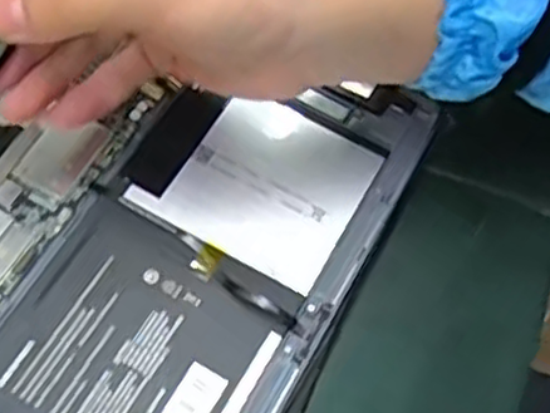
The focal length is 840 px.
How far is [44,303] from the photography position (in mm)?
305

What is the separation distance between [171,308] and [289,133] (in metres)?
0.099

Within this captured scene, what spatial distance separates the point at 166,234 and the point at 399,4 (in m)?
0.120

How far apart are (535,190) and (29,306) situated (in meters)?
0.221

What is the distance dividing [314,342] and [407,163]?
0.093 metres

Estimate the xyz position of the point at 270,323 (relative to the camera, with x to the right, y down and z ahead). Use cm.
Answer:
(-0.2, 4.4, 31.1)

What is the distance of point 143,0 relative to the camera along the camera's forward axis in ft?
0.873

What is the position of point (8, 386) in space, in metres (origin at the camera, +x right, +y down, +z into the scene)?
(-0.094, 0.063, 0.286)

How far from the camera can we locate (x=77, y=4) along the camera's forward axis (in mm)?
268

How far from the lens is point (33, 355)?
11.56 inches

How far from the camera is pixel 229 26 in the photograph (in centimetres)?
27.0

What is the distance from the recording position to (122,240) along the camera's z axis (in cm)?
32.1

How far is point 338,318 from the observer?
0.318 m

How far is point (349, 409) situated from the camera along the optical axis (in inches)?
12.33

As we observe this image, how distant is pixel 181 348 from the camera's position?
30.2 centimetres

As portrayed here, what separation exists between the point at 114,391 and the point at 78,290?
0.137ft

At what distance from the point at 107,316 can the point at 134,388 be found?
3.0 cm

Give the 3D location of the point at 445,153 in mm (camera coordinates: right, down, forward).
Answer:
(74, -23, 374)
